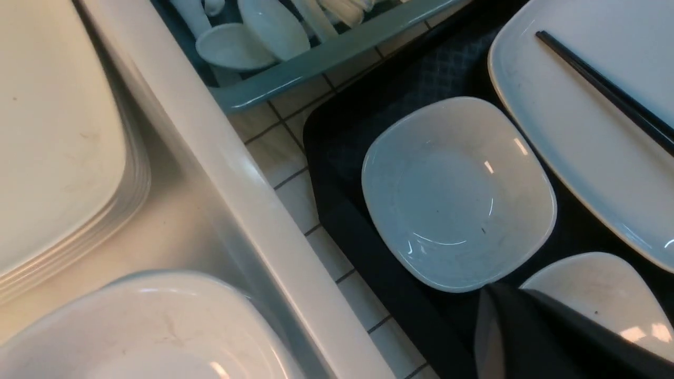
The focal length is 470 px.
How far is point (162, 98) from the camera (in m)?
0.194
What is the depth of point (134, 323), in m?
0.191
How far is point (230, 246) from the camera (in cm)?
32.0
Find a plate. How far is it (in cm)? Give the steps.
Pixel: (462, 203)
Endpoints: (406, 116), (507, 273)
Span in the image = √((507 − 406)² + (273 − 116)²) = 187 px
Actual span ≈ 12.7 cm
Depth = focal length × actual span / span in the image = 470 × 12.7 / 187 = 31.9 cm
